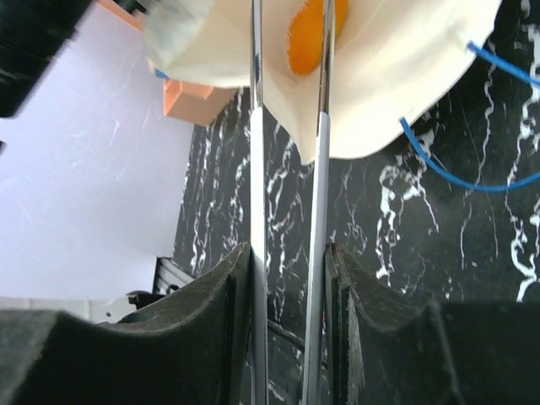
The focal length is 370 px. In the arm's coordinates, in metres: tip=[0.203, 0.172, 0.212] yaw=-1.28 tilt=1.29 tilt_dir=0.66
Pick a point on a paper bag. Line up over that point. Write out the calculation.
Paper bag: pixel (403, 56)
Going straight down, the gripper lands at: (509, 267)
Gap right in the picture ≈ -0.044 m
Gap up in the picture ≈ 0.184 m
Picture right, in the arm's axes = (cos(yaw), sin(yaw)) = (cos(-1.28), sin(-1.28)) = (0.287, -0.958)
Picture up, in the arm's axes = (-sin(yaw), cos(yaw)) = (0.958, 0.287)
Move = gap right × picture right + gap up × picture up = -0.044 × (0.287, -0.958) + 0.184 × (0.958, 0.287) = (0.164, 0.095) m
Target = tip + move = (0.203, 0.172) + (0.164, 0.095) = (0.367, 0.267) m
Length of the move = √(0.164² + 0.095²) = 0.190 m
Lined up before the move (within 0.02 m)? 0.190 ≥ 0.02, so no
